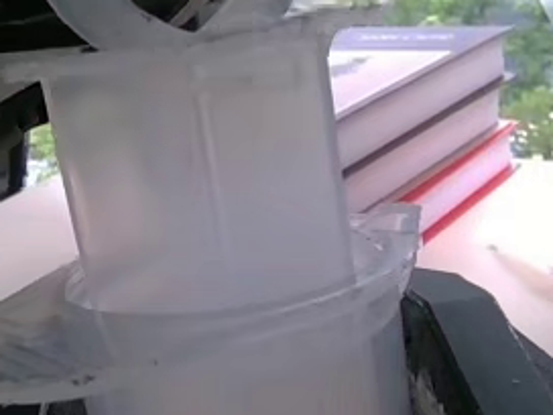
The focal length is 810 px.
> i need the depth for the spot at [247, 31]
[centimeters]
7.5 centimeters
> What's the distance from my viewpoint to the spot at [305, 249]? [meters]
0.077 meters
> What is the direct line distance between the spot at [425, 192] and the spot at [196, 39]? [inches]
20.9 inches
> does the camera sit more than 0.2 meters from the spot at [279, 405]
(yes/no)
no
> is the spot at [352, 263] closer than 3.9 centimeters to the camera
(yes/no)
no
